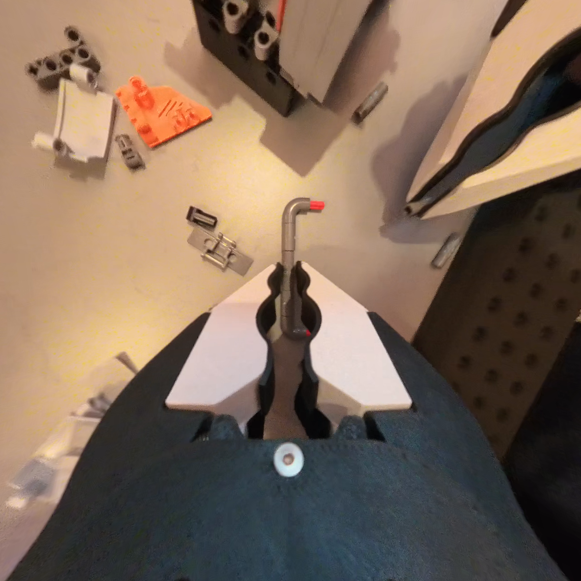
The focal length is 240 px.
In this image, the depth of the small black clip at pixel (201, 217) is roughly 0.14 metres.
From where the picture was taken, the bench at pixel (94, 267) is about 0.14 metres away.
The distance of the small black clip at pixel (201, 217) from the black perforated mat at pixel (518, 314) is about 0.21 metres.
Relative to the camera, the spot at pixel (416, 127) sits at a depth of 0.16 metres.
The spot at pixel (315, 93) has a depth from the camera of 0.10 metres.
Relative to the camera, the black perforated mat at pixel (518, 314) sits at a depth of 0.16 metres.
